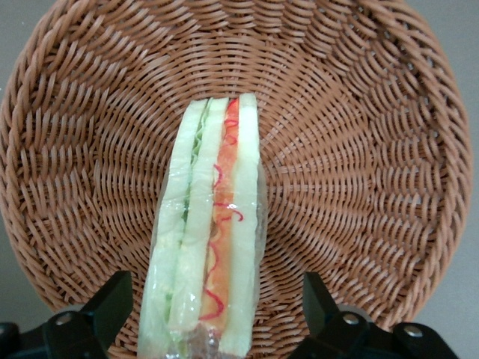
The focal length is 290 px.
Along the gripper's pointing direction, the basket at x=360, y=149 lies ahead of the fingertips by 5.9 centimeters.
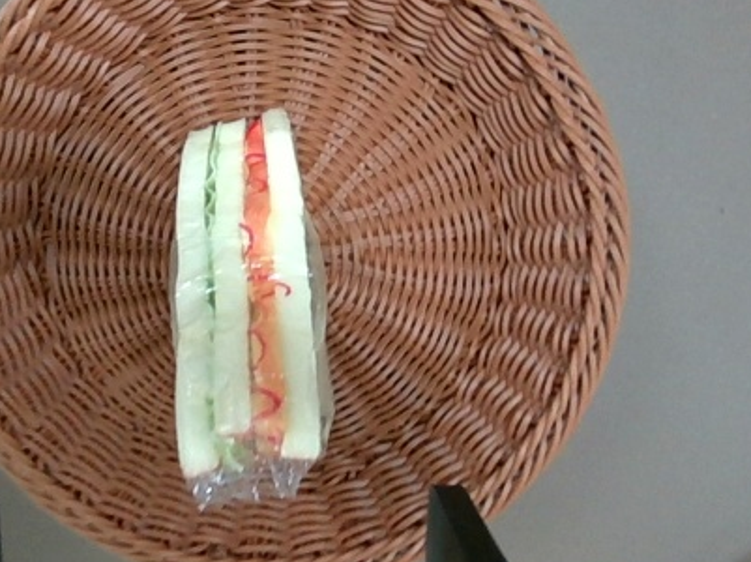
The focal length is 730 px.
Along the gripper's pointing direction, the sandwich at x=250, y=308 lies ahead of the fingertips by 9.6 centimeters.
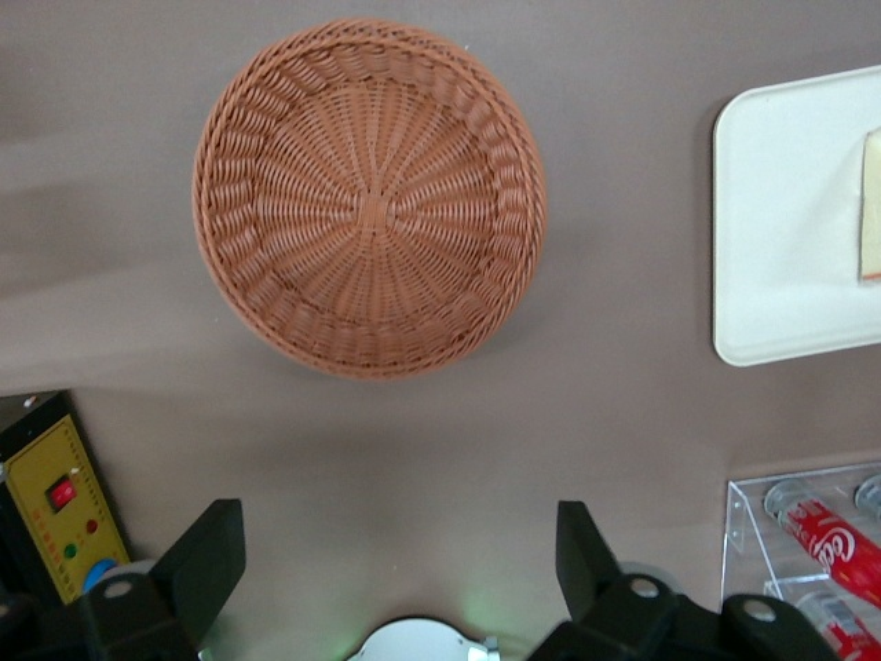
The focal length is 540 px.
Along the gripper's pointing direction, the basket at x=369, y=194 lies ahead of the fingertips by 33.8 centimeters.
